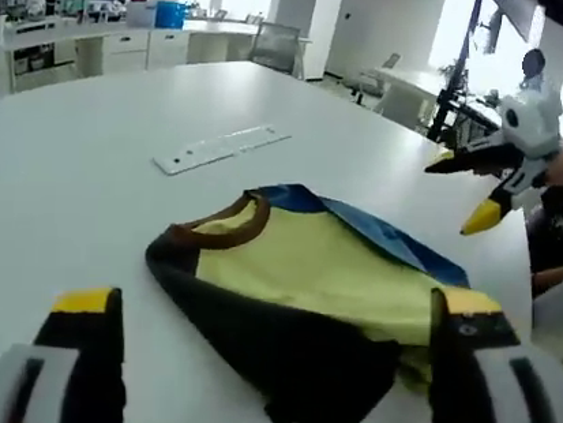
The spot at pixel (258, 56) is at a depth of two hundred eighty centimetres.
The folded garment at (303, 273) and the flat white strip at (221, 148) are twenty-nine centimetres apart.
Relative to the camera, the flat white strip at (221, 148) sits at a depth of fifty centimetres.
The folded garment at (303, 273) lies at roughly thirty-one centimetres from the camera.
Of the two, the spot at pixel (353, 74) and the spot at pixel (166, 81), the farther is the spot at pixel (353, 74).
The distance from the camera to the spot at pixel (262, 208) comes out to thirty-eight centimetres.
